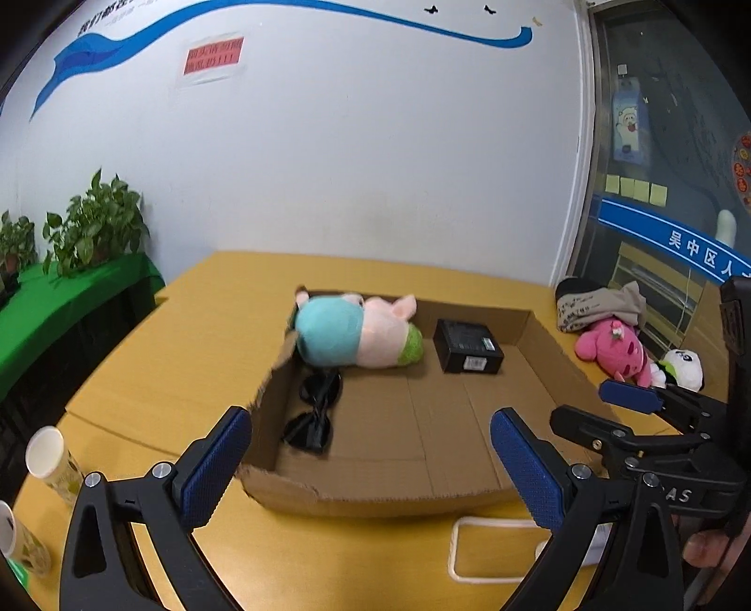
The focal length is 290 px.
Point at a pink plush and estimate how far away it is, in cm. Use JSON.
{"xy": [609, 342], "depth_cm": 49.7}
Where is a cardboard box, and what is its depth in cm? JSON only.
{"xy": [410, 448], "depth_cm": 32.1}
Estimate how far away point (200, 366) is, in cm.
39.9
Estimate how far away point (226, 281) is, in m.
0.693
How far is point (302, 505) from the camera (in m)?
0.205
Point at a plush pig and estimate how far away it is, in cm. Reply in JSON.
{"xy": [342, 329], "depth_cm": 38.8}
